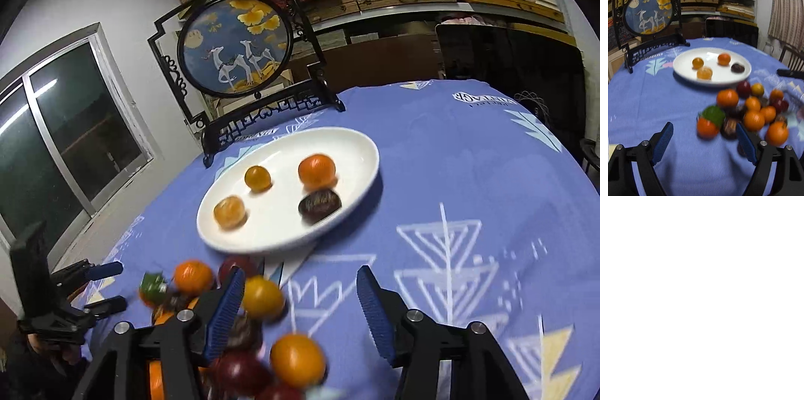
Prompt: Compute the depth of pixel (627, 142) in camera coordinates.
Response: 131 mm.

Prompt: camera to pixel (625, 113) distance pls
Response: 179 mm.

Prompt: How far into the scene is pixel (733, 46), counting from the camera?
Response: 540 mm.

Prompt: Does pixel (758, 53) lie beyond 300 mm of the camera?
Response: Yes.

Prompt: 380 mm — is pixel (634, 43) closer than that to the camera?
Response: No.

Prompt: So how far away from us is pixel (705, 182) in this picture?
Response: 100 mm.

Prompt: Tell me the distance between pixel (758, 53) and pixel (634, 43).
Response: 1321 mm.

